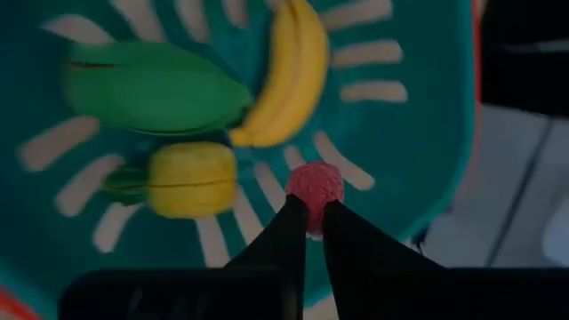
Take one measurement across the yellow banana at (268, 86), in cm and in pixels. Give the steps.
Real span ≈ 8.1 cm
Opposite edges: (246, 146), (294, 21)
Apparent span = √((294 − 246)² + (146 − 21)²) = 134 px
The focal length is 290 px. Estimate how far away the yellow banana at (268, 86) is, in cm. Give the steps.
Depth = focal length × real span / apparent span = 290 × 8.1 / 134 = 17.5 cm
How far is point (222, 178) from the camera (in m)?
0.17
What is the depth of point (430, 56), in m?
0.16
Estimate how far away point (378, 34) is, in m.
0.18
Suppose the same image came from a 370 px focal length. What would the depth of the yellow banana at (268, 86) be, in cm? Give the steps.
Depth = focal length × real span / apparent span = 370 × 8.1 / 134 = 22.4 cm
